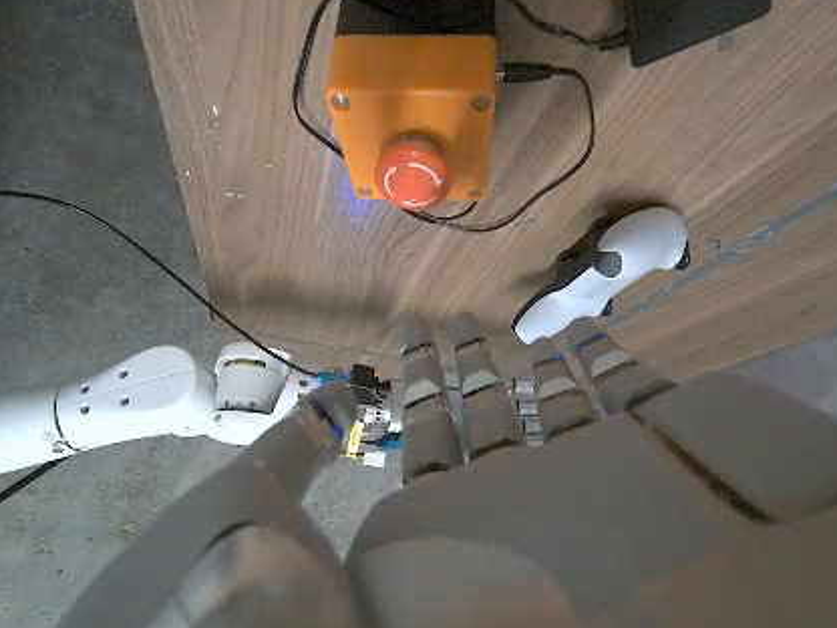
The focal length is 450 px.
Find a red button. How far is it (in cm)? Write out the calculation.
Position in the image: (413, 174)
Edge pixels: (377, 175), (449, 175)
Span in pixels = 449 - 377 = 72 px
True span ≈ 3.6 cm
Depth = focal length × true span / span in pixels = 450 × 3.6 / 72 = 22.5 cm
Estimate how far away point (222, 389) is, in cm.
42.7
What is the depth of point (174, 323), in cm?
85.5
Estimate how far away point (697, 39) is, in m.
0.208
